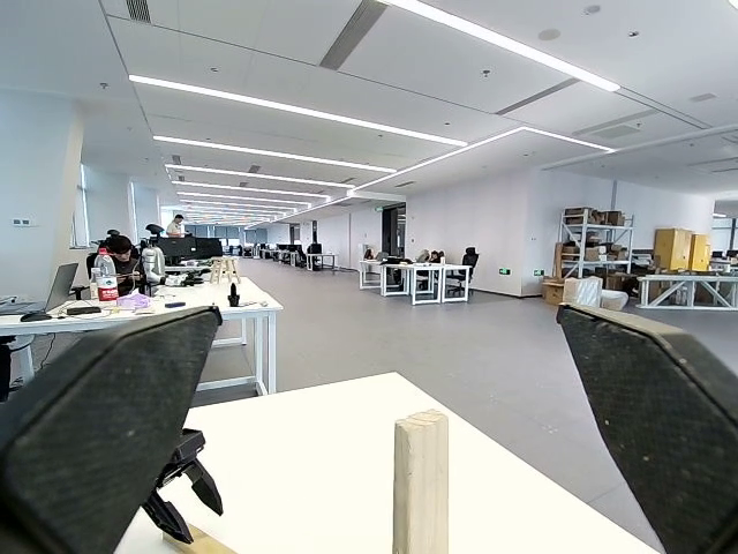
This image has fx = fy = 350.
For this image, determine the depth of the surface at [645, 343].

Approx. 65 mm

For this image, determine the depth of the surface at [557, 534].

Approx. 432 mm

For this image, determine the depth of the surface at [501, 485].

Approx. 522 mm

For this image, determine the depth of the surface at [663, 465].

Approx. 63 mm

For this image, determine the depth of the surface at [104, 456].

Approx. 55 mm

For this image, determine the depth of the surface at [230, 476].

Approx. 541 mm

